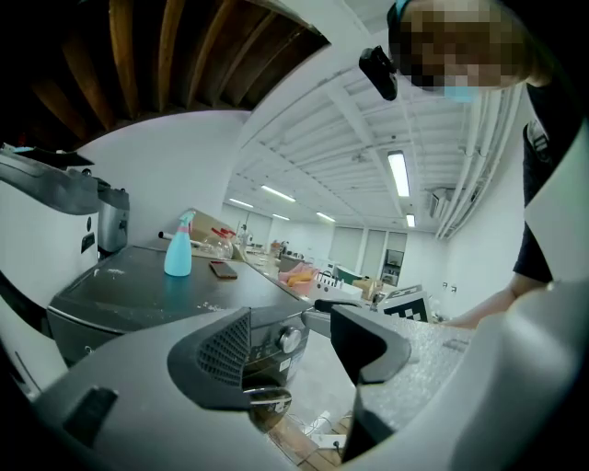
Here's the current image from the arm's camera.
Operator: Find which of point (342,176) and point (225,271) lies farther from the camera.
Robot: point (342,176)
Operator: Which one's further back, point (215,267) or point (404,167)?
Robot: point (404,167)
Operator: Point (370,211) — depth? Round it.
Robot: 431 centimetres
Operator: Compute the norm of the vector from point (410,166) to point (215,267). Round it.
Robot: 290 centimetres
Operator: How much distance separates the camera from point (410,166)? Round it.
Robot: 176 centimetres
